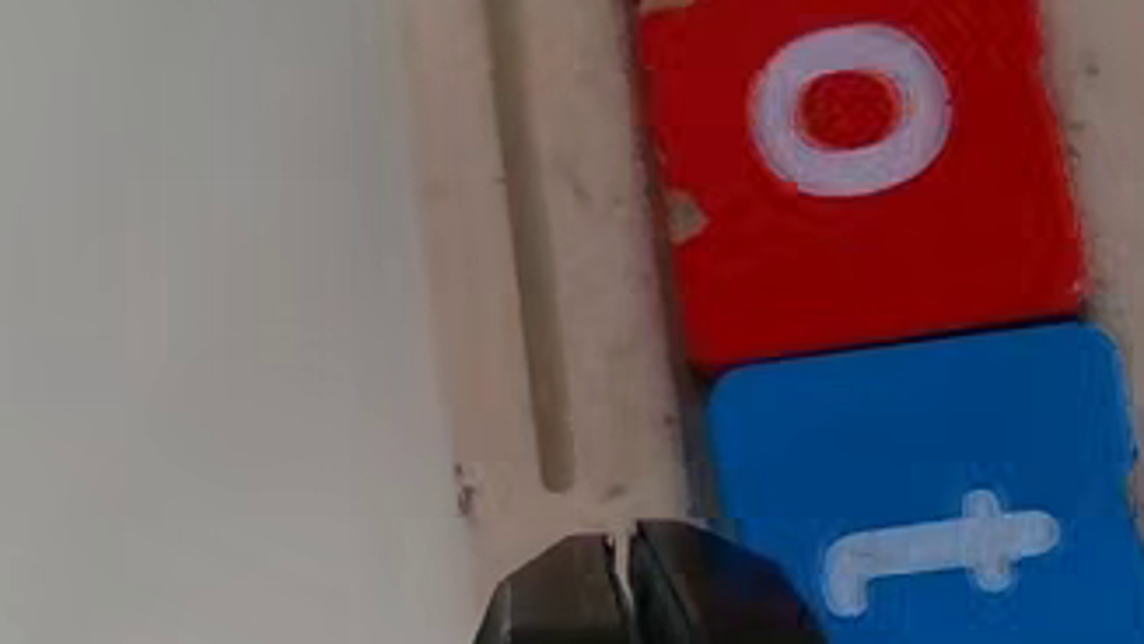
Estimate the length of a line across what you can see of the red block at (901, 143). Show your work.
Actual size: about 3.0 cm
Endpoints: (663, 181), (1050, 120)
Apparent size = sqrt((1050 - 663)^2 + (181 - 120)^2) = 392 px
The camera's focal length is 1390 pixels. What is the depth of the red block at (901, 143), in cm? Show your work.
Depth = focal length * actual size / apparent size = 1390 * 3.0 / 392 = 10.6 cm
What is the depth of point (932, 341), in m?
0.104
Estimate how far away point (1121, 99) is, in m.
0.112
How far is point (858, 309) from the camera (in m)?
0.105
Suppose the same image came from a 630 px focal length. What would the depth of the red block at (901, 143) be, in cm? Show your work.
Depth = focal length * actual size / apparent size = 630 * 3.0 / 392 = 4.8 cm
